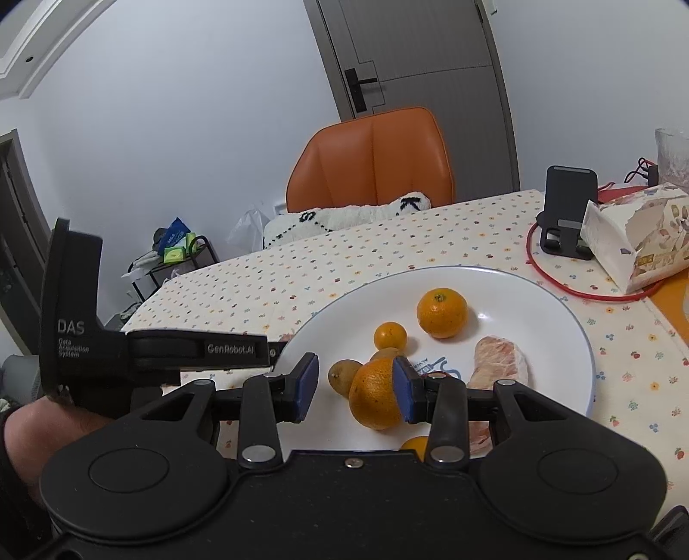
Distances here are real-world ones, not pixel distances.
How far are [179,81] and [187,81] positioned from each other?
6.2 centimetres

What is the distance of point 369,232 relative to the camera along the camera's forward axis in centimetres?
48.1

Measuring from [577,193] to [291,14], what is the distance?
1669 mm

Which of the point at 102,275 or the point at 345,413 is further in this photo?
the point at 102,275

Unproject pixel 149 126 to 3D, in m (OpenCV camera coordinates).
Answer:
(-1.252, -0.966, 1.490)

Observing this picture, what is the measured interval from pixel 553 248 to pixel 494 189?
153.1cm

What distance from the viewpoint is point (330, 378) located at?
0.210 metres

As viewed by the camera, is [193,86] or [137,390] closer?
[137,390]

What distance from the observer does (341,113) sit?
4.841 ft

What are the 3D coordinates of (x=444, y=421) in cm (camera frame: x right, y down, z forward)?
(2.1, 3.3, 7.0)

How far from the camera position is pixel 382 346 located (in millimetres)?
233

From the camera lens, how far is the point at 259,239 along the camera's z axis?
1.614 meters

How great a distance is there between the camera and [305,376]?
0.110 meters

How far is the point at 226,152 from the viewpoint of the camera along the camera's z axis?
160.1cm

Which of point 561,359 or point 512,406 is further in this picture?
point 561,359

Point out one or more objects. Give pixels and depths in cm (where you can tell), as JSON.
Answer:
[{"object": "orange", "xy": [373, 399], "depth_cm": 17.3}, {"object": "kiwi", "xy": [345, 378], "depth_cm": 20.4}, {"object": "black phone stand", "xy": [569, 206], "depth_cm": 29.3}, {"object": "plate", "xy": [560, 310], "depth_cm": 17.9}, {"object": "tissue box", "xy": [637, 240]}]

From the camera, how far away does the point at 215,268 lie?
54.7cm

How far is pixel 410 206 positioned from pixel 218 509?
0.666 metres
